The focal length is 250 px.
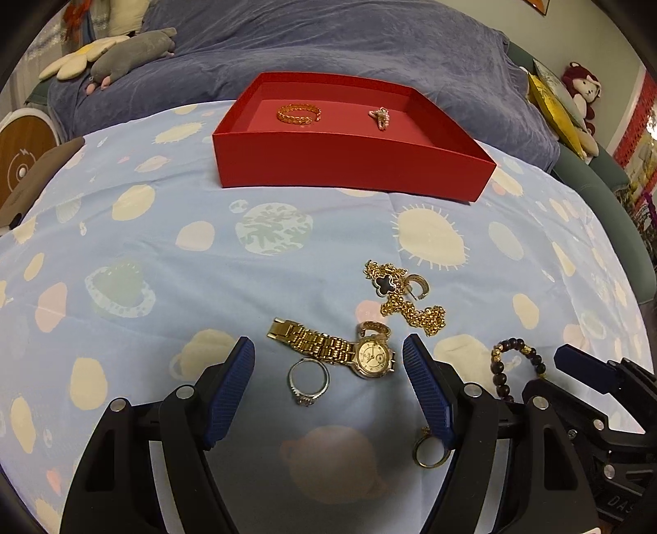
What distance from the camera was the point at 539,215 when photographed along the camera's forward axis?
0.253 meters

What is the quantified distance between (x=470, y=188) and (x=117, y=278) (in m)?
0.297

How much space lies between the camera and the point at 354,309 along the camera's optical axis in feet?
0.468

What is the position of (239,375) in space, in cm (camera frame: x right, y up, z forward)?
(-3.7, -4.1, 9.4)

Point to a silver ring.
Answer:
(307, 380)

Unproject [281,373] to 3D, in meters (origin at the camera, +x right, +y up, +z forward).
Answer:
(-0.024, -0.048, 0.117)

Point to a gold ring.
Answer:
(427, 452)

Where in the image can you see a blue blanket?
(328,41)

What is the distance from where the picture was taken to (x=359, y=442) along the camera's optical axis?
10.2 cm

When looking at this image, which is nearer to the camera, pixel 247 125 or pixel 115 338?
pixel 115 338

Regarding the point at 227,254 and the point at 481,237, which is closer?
the point at 227,254

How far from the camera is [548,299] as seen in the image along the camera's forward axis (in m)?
0.172

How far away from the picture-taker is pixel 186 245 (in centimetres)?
15.0

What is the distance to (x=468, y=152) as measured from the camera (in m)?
0.215

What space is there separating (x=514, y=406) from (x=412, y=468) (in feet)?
0.207

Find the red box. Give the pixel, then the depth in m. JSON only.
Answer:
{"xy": [353, 164], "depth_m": 0.181}

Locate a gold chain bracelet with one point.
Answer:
[297,113]

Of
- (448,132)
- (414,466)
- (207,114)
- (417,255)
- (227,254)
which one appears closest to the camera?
(414,466)

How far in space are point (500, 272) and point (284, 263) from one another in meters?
0.172

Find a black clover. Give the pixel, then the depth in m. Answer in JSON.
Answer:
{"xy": [404, 296], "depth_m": 0.153}

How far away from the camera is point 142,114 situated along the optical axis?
54.5 centimetres

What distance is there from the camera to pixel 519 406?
0.064 m

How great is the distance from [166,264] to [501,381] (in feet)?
0.742
